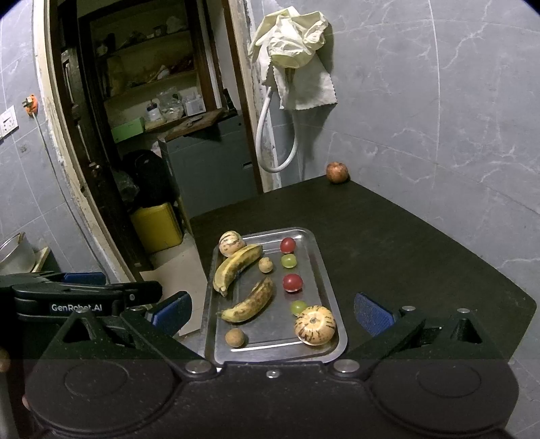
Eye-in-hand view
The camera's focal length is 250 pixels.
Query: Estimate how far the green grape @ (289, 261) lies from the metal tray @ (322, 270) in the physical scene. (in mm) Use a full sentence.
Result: Going straight from the metal tray @ (322, 270) to the green grape @ (289, 261) covers 64 mm.
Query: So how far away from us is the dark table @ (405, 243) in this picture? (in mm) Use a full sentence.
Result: Along the camera's viewing axis, the dark table @ (405, 243) is 465 mm out.
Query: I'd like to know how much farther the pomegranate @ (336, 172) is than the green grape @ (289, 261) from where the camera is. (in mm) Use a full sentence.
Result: The camera's distance to the pomegranate @ (336, 172) is greater than its distance to the green grape @ (289, 261) by 245 mm.
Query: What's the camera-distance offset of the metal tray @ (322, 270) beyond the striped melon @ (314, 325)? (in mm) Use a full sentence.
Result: In this image, the metal tray @ (322, 270) is behind the striped melon @ (314, 325) by roughly 122 mm.
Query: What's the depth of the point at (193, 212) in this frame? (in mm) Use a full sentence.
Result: The point at (193, 212) is at a depth of 1355 mm.
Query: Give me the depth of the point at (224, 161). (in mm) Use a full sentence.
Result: By my estimate, the point at (224, 161) is 1292 mm from the camera.
